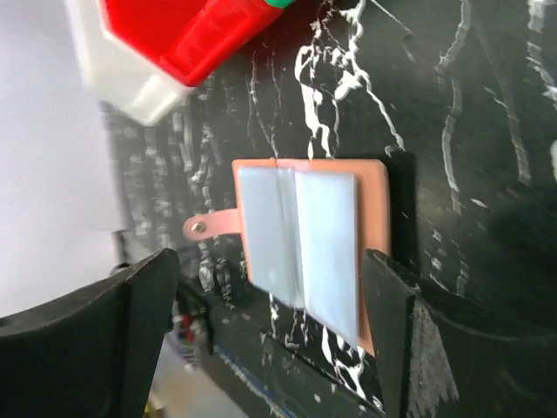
checking depth order, point (243, 154) or point (468, 219) nearer the camera? Answer: Point (468, 219), I think.
Please identify which of point (9, 262) and point (422, 87) is nearest the camera. Answer: Point (422, 87) is closer.
Estimate the distance between the camera and point (345, 272). Answer: Approximately 20.7 cm.
